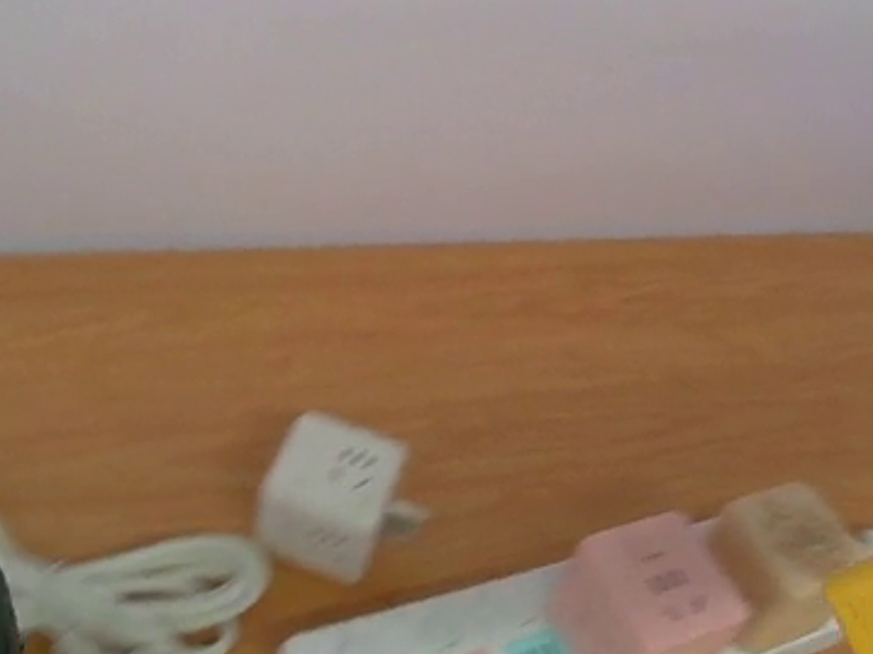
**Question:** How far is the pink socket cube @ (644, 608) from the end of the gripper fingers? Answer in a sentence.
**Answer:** The gap between the jaw tips and the pink socket cube @ (644, 608) is about 33.8 cm.

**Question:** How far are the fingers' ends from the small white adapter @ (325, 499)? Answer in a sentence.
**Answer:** From the end effector fingertips to the small white adapter @ (325, 499) it is 36.8 cm.

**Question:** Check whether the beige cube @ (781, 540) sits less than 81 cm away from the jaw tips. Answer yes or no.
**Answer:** Yes

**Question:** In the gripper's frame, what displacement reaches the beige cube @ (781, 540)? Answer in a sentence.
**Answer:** Measured from the fingertips in gripper coordinates, the beige cube @ (781, 540) lies 15.2 cm right, 23.5 cm down and 28.5 cm forward.

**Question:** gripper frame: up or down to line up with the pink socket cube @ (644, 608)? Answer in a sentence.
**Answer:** For pointing at the pink socket cube @ (644, 608), the required vertical shift in the tool frame is down.

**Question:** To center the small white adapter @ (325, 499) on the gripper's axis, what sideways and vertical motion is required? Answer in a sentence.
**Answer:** To line the gripper up with the small white adapter @ (325, 499) in its own frame, it should move 6.5 cm left and 21.7 cm down.

